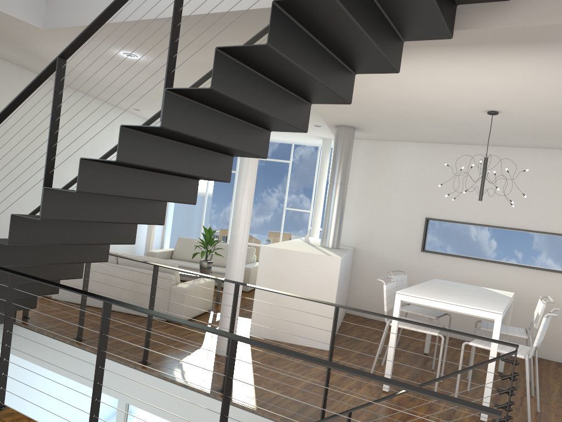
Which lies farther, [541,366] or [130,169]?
[541,366]

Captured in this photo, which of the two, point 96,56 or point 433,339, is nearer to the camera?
point 96,56

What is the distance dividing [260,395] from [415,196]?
349cm

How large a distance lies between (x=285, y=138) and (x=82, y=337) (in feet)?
17.7

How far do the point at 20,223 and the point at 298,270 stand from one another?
7.93 feet

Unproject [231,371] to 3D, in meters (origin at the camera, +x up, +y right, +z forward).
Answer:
(-0.56, -0.19, 1.85)

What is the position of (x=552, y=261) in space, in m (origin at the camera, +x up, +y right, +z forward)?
(-0.40, 2.90, 5.18)

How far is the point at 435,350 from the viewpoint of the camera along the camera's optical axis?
419 centimetres

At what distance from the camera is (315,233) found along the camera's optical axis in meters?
7.81

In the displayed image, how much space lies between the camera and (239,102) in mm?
2191

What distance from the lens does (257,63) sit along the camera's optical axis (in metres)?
2.13

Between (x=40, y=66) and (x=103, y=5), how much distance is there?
6.93 feet

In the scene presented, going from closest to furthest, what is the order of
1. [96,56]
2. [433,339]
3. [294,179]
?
[96,56]
[433,339]
[294,179]

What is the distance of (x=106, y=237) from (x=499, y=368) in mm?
3541

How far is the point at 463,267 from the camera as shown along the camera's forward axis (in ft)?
18.1

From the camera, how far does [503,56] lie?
2.69 meters

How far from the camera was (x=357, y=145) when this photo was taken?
618 centimetres

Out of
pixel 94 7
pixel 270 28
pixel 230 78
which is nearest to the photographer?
pixel 270 28

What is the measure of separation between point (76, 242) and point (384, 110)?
2828mm

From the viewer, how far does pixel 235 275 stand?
381cm

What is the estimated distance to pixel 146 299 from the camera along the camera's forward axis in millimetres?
4681

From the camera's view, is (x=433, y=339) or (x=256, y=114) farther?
(x=433, y=339)

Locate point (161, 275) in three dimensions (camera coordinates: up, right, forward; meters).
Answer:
(-0.49, -1.14, 4.65)
